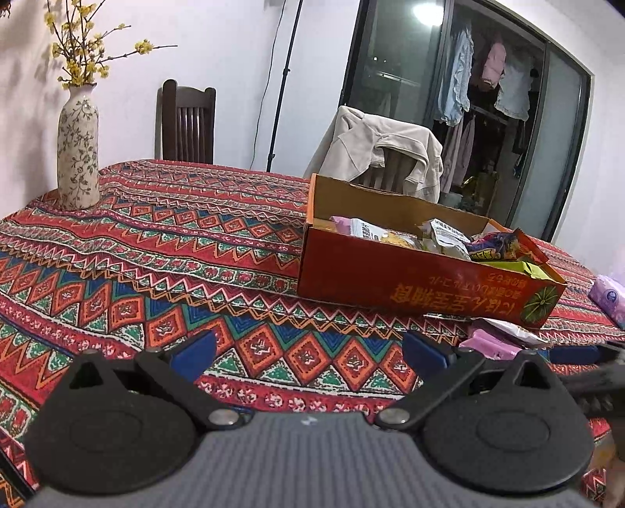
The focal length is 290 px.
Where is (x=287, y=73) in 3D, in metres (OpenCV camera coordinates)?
(-0.140, -1.151, 1.538)

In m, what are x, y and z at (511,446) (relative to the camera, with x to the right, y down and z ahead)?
(0.041, 0.038, 0.040)

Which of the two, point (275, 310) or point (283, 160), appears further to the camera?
point (283, 160)

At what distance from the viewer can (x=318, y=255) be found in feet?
0.798

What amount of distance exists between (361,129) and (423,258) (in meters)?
1.039

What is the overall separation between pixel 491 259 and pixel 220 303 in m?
0.320

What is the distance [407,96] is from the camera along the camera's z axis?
5.944ft

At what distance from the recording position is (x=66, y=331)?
6.27 inches

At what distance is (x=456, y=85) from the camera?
2041 mm

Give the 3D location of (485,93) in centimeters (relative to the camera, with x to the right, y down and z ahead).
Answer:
(186.0, -176.3, 232.5)

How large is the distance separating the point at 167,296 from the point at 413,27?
2327mm

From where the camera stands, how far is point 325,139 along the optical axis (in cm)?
117.6

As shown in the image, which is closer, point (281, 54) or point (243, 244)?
point (243, 244)

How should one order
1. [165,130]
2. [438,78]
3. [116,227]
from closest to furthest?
1. [116,227]
2. [165,130]
3. [438,78]

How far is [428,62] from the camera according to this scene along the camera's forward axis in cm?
164.7

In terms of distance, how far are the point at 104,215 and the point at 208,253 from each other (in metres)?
0.173

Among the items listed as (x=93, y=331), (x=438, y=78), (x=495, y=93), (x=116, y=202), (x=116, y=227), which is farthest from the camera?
(x=495, y=93)

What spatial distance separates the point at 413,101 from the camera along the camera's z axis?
1.822 meters

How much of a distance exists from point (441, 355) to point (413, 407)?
4.2 cm

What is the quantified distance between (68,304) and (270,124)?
172.2 centimetres

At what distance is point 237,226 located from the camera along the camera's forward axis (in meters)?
0.379

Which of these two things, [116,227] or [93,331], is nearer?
[93,331]

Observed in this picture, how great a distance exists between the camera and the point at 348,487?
0.039 metres
